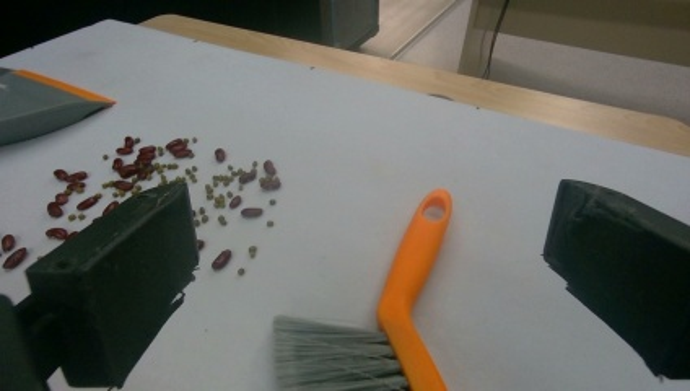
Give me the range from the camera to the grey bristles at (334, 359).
18.9 cm
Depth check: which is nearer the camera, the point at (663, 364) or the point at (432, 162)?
the point at (663, 364)
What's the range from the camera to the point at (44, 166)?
31.4 cm
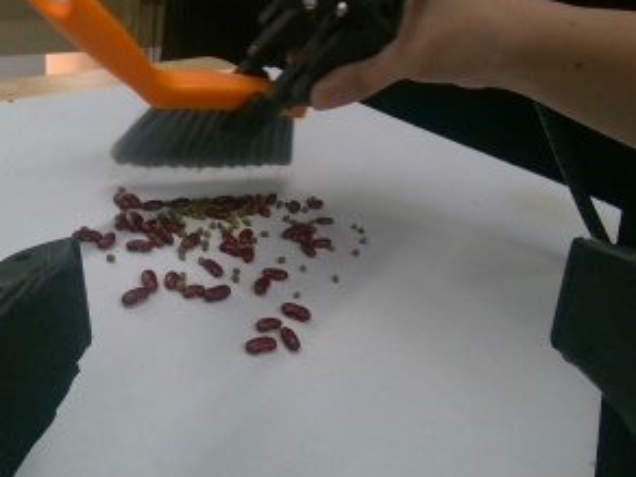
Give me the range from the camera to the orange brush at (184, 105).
28.8 cm
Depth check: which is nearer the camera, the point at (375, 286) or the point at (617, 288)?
the point at (617, 288)
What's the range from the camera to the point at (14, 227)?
26.4 cm
